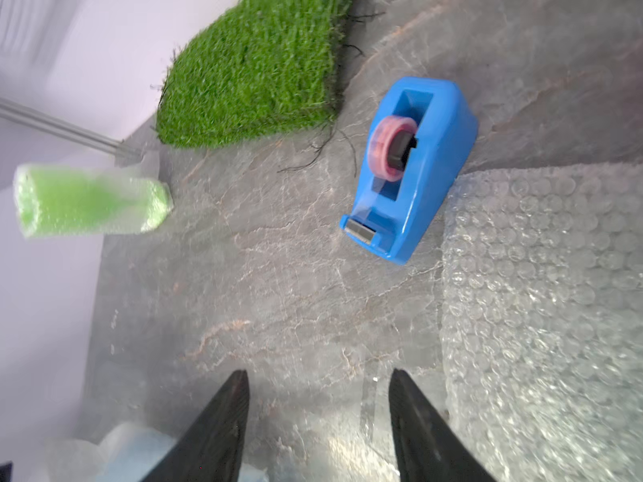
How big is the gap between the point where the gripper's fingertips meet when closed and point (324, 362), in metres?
0.161

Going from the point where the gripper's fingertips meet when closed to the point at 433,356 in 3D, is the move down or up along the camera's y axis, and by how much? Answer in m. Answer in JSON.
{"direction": "down", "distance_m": 0.029}

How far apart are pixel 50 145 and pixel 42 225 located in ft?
1.595

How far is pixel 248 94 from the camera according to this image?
1.013ft

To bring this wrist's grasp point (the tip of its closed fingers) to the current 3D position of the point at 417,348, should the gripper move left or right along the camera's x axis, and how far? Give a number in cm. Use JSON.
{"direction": "right", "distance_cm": 7.2}

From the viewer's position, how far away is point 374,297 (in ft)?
0.750

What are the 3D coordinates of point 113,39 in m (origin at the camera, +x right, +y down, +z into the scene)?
(-0.363, -0.328, 0.455)

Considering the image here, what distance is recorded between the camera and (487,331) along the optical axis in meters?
0.178

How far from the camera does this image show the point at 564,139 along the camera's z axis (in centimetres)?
17.0

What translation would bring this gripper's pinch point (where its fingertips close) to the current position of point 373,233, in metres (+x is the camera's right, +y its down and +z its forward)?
(0.037, -0.054, 0.093)

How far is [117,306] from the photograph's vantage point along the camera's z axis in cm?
55.5

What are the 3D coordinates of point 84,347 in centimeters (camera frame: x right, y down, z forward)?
(-59.2, 24.7, 66.8)

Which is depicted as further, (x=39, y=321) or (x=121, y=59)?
(x=39, y=321)

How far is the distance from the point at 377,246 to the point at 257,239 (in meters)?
0.179

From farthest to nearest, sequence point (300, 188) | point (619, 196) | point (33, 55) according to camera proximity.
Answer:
point (33, 55), point (300, 188), point (619, 196)

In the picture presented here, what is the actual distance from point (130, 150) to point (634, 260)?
2.747 feet

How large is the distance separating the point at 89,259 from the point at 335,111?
2.535ft

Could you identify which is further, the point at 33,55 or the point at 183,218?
the point at 33,55

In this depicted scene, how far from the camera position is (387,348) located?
217 millimetres

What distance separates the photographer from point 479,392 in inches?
6.99

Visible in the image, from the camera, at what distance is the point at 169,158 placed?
0.509 meters

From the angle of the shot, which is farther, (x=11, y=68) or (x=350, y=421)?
(x=11, y=68)

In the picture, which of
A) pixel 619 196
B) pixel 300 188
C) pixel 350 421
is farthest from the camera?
pixel 300 188

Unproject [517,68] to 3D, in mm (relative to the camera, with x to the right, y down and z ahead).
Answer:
(137, -112, 188)

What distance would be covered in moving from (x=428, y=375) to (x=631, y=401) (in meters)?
0.098

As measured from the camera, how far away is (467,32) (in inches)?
8.34

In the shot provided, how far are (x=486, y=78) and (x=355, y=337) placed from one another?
8.38 inches
